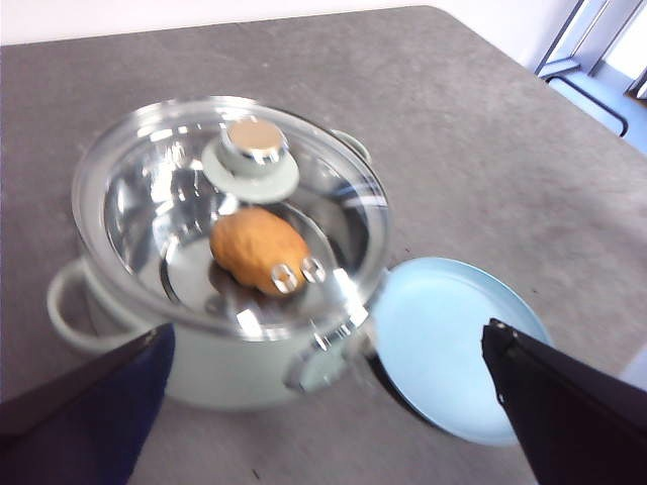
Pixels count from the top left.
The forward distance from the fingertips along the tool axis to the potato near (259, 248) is 23.6 centimetres.
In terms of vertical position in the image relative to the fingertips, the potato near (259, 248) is further up.
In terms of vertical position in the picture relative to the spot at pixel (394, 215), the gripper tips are further down.
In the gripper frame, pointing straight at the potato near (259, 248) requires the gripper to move down.
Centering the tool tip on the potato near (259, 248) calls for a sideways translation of 5.9 centimetres left.
